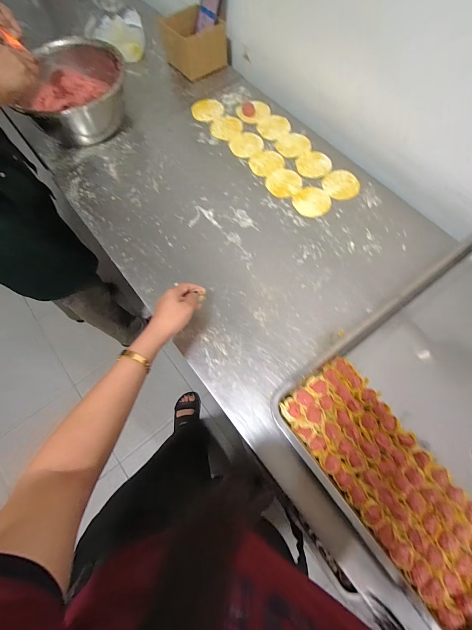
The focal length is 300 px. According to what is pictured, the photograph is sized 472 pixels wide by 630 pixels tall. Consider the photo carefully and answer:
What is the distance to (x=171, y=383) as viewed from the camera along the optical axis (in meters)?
1.256

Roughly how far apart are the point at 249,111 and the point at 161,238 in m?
0.446

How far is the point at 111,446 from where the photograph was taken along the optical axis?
1.183ft

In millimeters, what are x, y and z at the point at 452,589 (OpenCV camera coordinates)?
(285, 361, 401)

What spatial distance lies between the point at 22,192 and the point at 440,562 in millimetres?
1025

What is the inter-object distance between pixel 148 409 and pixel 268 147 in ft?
3.476

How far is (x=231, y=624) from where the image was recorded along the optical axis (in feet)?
0.536

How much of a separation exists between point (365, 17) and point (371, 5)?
0.020 m

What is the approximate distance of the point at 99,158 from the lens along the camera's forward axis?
738 millimetres

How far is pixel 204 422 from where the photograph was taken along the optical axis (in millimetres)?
1219

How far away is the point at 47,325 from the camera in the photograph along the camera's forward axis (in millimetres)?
1381

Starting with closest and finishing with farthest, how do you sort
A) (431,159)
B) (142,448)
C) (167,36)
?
(431,159) < (167,36) < (142,448)

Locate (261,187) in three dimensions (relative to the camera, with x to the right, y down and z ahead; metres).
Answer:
(0.060, -0.301, 0.708)

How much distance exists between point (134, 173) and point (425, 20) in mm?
663

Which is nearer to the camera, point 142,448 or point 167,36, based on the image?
point 167,36

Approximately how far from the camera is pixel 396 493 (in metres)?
0.450

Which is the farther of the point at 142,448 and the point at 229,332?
the point at 142,448

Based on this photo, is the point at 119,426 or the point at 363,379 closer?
the point at 119,426

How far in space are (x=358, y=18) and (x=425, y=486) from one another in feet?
2.992

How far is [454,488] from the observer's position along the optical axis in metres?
0.443

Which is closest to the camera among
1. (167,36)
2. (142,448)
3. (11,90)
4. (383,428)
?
(383,428)

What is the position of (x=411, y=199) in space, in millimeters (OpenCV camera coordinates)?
(427, -279, 727)

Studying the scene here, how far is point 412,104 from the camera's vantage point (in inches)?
25.46
